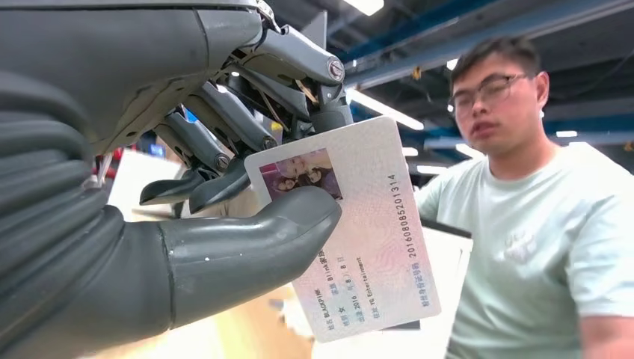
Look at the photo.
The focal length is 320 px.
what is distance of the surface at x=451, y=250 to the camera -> about 16.3 inches
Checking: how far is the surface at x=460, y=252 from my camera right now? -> about 16.6 inches
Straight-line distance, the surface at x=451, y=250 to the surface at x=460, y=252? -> about 0.7 inches
